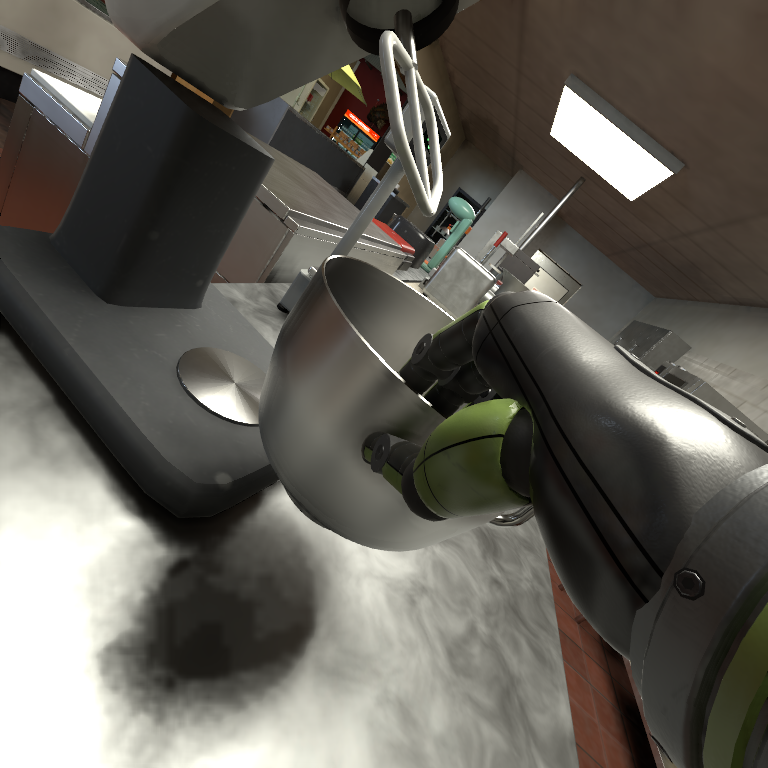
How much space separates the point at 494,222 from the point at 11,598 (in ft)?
26.294

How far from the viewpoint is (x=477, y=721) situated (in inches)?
13.48

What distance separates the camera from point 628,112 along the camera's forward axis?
3230 millimetres

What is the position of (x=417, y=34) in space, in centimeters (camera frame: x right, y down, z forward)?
(2.8, -29.3, 33.7)

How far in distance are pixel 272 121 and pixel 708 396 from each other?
16.197 ft

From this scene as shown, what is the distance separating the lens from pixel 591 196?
5.558 metres

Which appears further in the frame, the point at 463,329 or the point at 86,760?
the point at 86,760

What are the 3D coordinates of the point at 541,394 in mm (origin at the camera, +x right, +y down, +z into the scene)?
(37, 2, 93)

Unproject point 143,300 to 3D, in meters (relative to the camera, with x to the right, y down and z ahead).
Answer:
(-0.244, -0.085, 0.407)

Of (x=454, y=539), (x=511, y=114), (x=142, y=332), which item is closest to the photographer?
(x=142, y=332)

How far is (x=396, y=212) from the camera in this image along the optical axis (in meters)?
6.579

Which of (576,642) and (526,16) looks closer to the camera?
(576,642)

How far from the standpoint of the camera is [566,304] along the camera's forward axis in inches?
325.65

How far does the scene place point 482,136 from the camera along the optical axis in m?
7.029

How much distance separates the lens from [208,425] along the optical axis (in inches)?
13.66

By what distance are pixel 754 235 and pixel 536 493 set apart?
4.734m

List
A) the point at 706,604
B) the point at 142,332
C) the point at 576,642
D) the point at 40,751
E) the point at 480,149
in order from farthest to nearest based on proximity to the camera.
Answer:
the point at 480,149, the point at 576,642, the point at 142,332, the point at 40,751, the point at 706,604

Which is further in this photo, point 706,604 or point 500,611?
point 500,611

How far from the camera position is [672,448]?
0.068 m

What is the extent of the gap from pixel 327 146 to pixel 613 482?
20.542 feet

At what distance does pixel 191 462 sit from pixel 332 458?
15.8cm

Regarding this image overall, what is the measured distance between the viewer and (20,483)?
25.7cm

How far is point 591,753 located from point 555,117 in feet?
15.976
